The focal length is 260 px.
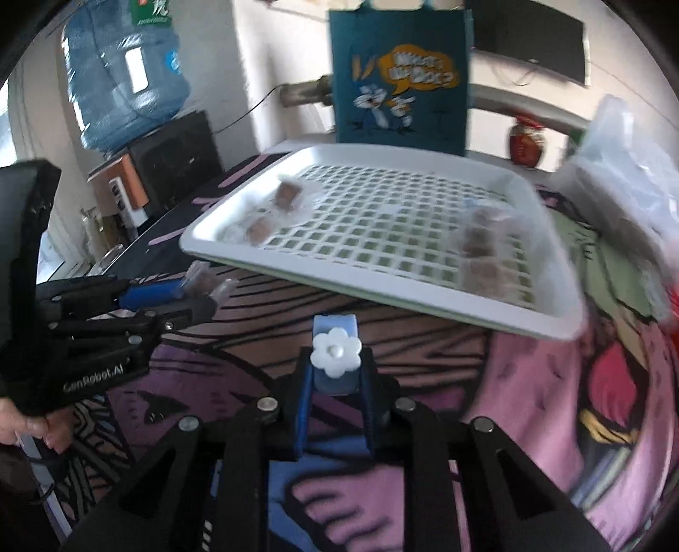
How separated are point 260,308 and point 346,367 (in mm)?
99

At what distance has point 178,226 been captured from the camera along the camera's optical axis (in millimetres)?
285

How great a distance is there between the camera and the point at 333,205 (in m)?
0.251

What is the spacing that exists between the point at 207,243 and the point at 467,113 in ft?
1.427

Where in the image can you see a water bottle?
(123, 72)

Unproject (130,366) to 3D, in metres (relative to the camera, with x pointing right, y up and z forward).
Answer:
(-0.096, -0.037, 0.089)

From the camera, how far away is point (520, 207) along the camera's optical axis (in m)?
0.221

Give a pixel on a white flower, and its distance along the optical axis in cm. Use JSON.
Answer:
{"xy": [336, 352], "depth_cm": 10.5}

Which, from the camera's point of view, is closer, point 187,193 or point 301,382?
point 301,382

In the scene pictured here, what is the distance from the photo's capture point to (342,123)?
43.0cm

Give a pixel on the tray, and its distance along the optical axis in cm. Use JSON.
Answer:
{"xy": [382, 283], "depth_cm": 13.4}

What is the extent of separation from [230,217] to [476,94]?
1.666 feet

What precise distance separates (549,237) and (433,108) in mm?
331

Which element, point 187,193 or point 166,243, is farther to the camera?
point 187,193

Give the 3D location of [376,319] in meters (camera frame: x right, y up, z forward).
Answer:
(0.025, -0.021, 0.165)

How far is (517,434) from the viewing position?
98mm

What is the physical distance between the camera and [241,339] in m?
0.164

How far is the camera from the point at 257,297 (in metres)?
0.188

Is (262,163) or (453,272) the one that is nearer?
(453,272)

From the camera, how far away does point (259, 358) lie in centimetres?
15.2
